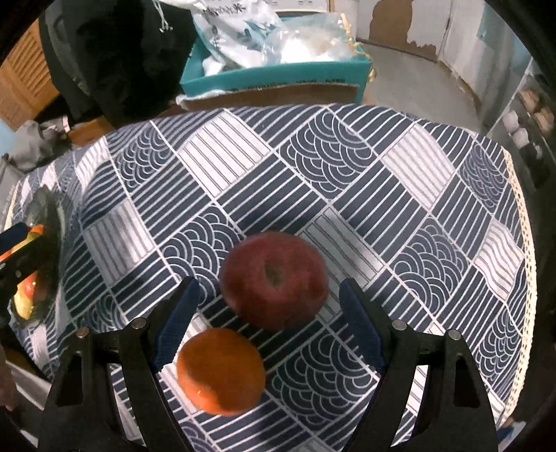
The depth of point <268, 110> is 198 mm.
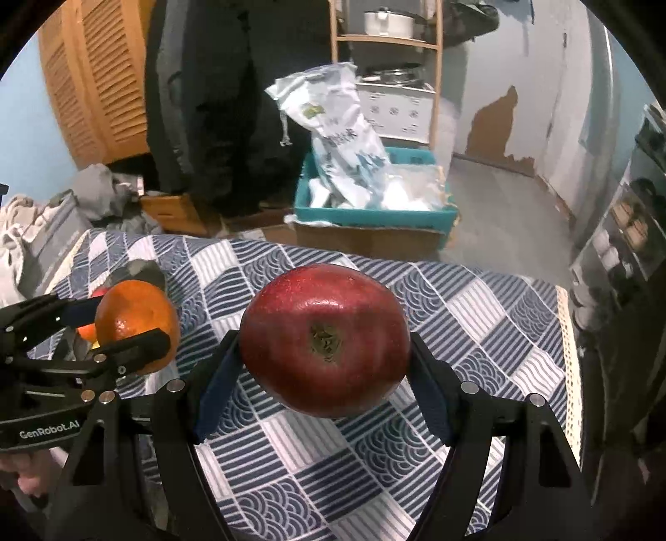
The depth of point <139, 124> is 594 mm.
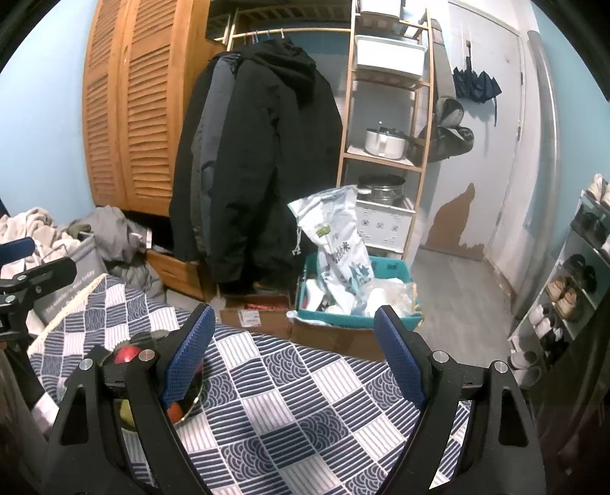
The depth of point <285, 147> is 607 mm.
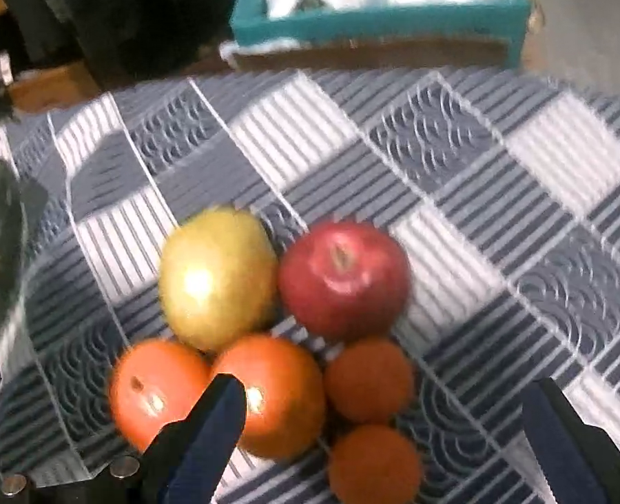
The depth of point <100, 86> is 831 mm.
